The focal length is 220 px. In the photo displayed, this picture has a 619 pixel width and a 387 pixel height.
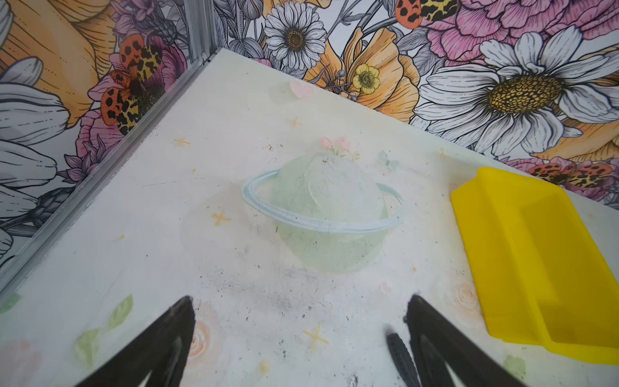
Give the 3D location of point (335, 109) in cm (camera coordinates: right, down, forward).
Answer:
(7.0, -15.5, 46.0)

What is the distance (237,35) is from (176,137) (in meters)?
0.269

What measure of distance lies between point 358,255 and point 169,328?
28.4 centimetres

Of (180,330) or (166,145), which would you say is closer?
(180,330)

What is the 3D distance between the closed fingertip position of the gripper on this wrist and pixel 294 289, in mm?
200

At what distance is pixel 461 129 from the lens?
494mm

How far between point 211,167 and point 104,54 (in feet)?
0.629

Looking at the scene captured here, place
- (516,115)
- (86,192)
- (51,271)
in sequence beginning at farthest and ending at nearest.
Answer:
(516,115), (86,192), (51,271)

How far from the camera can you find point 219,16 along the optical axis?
44.7 cm

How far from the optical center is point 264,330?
25.2 centimetres

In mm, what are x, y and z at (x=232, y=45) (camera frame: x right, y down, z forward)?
(-156, -296, 485)

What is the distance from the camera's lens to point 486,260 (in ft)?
1.074

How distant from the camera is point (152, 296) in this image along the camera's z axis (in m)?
0.243

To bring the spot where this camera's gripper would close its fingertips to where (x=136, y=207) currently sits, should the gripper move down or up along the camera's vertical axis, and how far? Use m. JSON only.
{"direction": "up", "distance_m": 0.026}

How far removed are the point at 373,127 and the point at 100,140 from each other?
1.573 feet

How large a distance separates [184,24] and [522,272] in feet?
2.184

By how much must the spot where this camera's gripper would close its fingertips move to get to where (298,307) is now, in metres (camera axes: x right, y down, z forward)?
(-0.005, 0.089, 0.178)

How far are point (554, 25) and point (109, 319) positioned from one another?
0.695 meters

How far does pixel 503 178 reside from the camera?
371mm

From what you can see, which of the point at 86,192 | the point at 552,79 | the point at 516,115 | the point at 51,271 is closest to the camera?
the point at 51,271

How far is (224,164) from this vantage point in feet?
1.122

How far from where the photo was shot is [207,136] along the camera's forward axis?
36.0cm

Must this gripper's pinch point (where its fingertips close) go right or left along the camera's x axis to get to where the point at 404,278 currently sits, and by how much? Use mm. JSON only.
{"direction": "right", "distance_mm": 153}

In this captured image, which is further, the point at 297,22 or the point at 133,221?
the point at 297,22

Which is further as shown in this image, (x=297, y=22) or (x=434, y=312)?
(x=297, y=22)

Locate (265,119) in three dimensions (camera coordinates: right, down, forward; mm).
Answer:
(-70, -119, 406)

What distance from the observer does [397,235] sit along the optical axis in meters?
0.355
